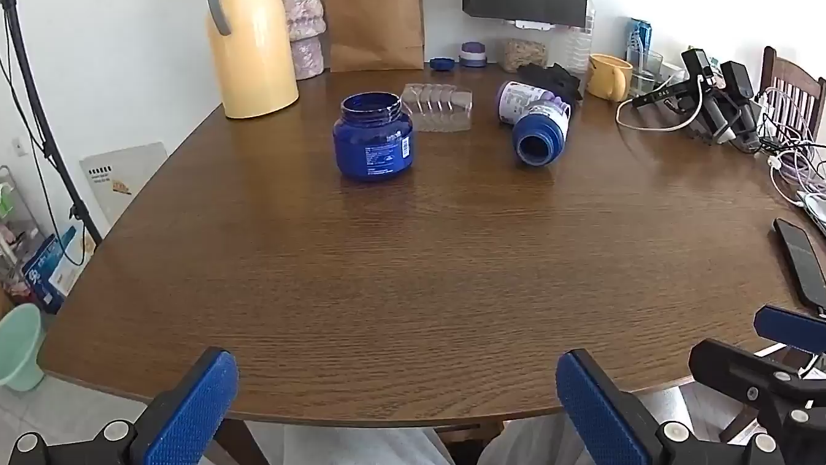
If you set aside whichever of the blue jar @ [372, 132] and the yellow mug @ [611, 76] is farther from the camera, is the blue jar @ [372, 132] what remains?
yes
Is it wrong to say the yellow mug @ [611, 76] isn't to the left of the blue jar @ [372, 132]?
no
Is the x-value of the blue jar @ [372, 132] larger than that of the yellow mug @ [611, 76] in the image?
no
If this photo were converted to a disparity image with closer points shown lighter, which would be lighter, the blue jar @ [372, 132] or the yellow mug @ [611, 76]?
the blue jar
